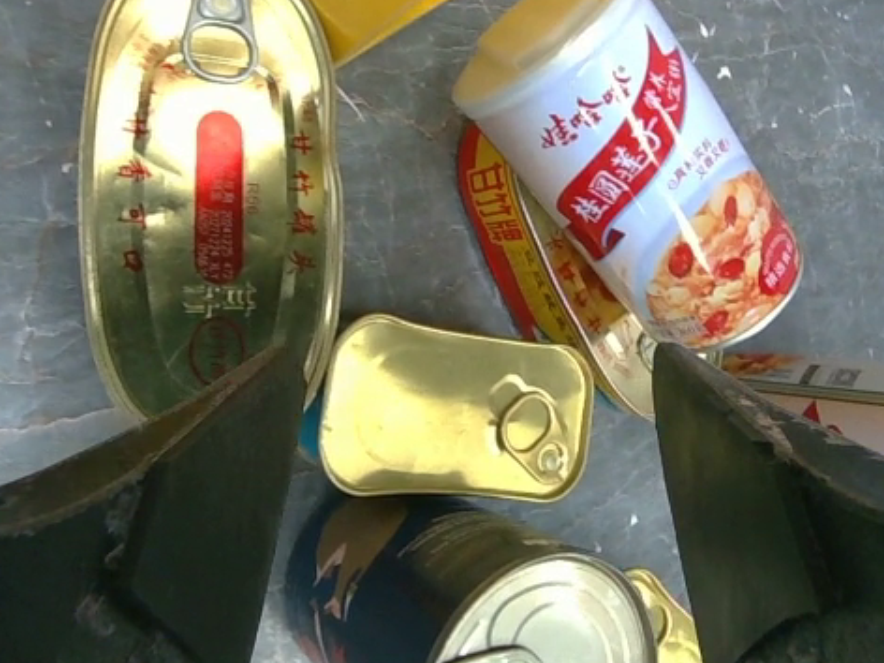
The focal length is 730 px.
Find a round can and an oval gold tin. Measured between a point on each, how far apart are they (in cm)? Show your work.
Round can: pixel (583, 87), depth ≈ 20.0 cm
Oval gold tin: pixel (208, 178), depth ≈ 21.1 cm
Offset across the image ≈ 11.0 cm
Depth offset = 21.1 - 20.0 = 1.1 cm
Total distance = √(offset across the image² + depth offset²) = √(11.0² + 1.1²) = 11.1 cm
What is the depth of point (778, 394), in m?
0.333
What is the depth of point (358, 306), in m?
0.275
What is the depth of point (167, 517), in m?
0.086
